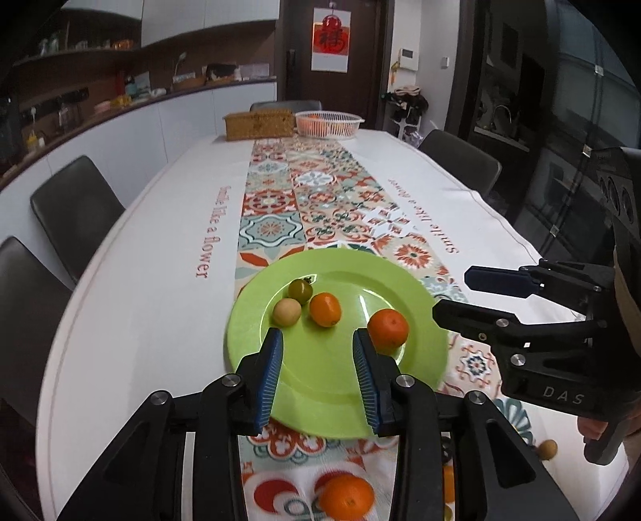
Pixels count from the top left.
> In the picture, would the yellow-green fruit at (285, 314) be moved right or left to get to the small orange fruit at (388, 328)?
right
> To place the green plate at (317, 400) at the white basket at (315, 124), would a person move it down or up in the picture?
up
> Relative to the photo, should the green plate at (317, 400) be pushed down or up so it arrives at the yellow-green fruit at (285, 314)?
up
